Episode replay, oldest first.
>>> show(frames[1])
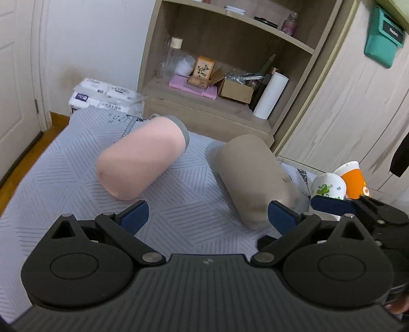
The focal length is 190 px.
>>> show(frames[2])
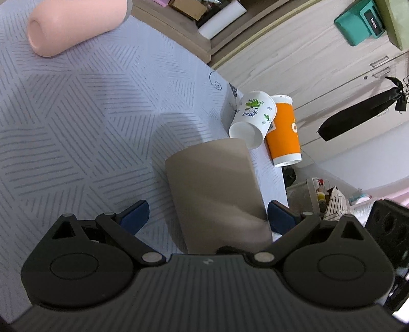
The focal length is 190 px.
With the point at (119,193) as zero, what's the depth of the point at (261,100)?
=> I'd say 138 millimeters.
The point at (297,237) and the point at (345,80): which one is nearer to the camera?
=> Pretty sure it's the point at (297,237).
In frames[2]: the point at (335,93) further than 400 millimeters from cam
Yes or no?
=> yes
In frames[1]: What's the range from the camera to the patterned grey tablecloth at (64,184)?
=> The patterned grey tablecloth at (64,184) sits about 175 millimeters away.
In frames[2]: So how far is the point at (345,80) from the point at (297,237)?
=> Roughly 766 millimeters.
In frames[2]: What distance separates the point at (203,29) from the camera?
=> About 541 millimeters from the camera.
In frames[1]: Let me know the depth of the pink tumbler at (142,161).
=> Close to 181 millimeters.
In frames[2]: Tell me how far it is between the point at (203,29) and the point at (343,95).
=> About 615 millimeters apart.
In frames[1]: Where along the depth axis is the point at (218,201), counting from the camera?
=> Approximately 236 millimeters.
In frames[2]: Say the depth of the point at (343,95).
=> Looks like 620 millimeters.
